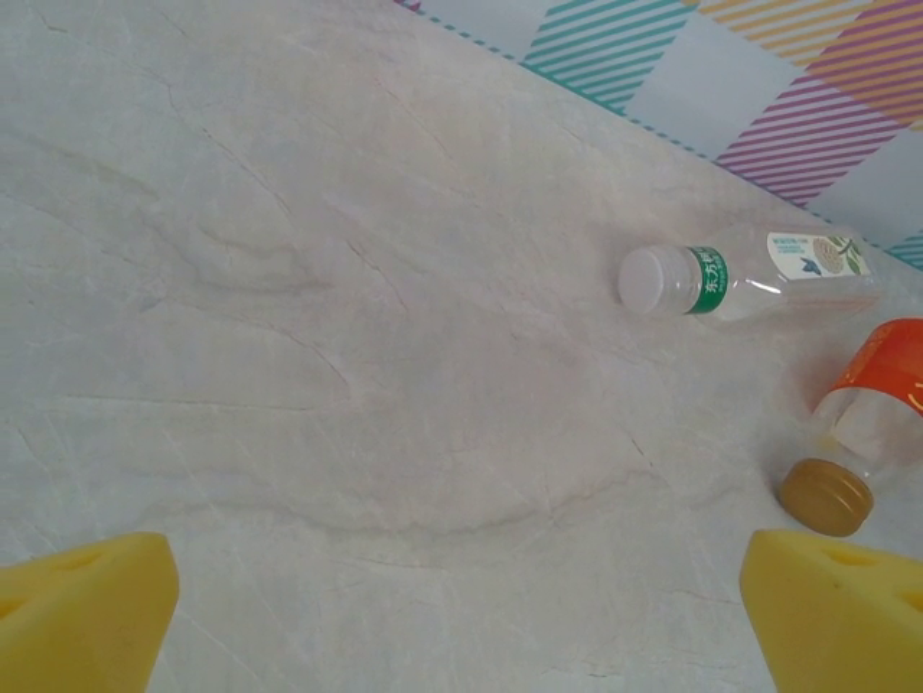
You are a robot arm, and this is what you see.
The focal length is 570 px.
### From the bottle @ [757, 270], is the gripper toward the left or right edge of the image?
left

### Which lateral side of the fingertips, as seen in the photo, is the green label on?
right

